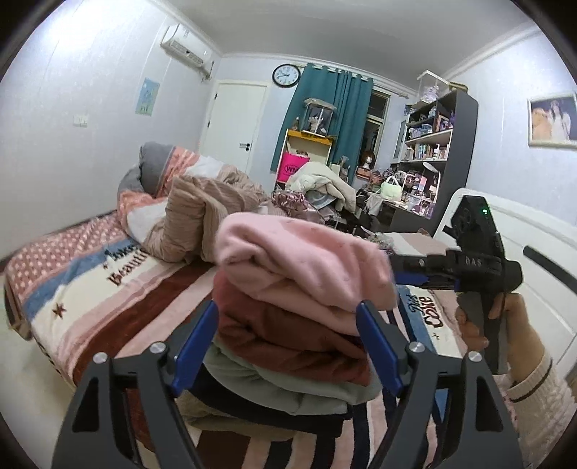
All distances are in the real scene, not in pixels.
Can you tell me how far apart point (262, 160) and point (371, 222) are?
6.265ft

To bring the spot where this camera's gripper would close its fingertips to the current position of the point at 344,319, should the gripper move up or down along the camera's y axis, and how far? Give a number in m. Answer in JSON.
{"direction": "down", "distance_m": 0.024}

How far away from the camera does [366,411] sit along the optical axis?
297 millimetres

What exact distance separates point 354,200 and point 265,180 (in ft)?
5.15

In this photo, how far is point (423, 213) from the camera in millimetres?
1678

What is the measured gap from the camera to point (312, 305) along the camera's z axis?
156 millimetres

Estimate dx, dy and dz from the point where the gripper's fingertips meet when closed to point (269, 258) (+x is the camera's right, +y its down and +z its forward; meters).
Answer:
(-0.012, -0.024, 0.019)

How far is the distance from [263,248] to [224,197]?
61.6 centimetres

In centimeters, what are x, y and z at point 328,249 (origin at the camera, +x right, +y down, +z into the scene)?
(3.2, 0.4, 16.9)

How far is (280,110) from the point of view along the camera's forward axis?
2846 mm

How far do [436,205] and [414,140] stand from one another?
1.13m

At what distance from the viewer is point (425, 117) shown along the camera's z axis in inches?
71.74

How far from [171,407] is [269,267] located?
0.11 metres

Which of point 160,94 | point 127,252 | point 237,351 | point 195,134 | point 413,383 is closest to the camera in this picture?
point 413,383

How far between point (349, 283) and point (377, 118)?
11.432 feet

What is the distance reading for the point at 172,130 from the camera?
7.786 ft

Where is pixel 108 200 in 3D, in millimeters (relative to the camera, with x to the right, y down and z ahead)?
(-1839, -444, 1686)

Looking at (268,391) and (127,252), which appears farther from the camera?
(127,252)

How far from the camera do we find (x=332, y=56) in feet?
7.41

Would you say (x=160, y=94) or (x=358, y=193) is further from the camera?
(x=358, y=193)

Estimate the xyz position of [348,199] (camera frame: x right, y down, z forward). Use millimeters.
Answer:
(586, -421, 2035)

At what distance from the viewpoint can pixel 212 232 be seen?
580 mm

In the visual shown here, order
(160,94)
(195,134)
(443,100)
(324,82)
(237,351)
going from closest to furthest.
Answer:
(237,351)
(443,100)
(160,94)
(324,82)
(195,134)

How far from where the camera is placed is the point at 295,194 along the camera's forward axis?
113.1cm

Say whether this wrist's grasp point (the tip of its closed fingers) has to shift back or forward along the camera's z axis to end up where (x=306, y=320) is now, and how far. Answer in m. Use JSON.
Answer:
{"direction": "forward", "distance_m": 0.030}

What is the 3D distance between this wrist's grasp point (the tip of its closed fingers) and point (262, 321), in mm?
36

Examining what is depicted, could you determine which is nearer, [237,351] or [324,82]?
[237,351]
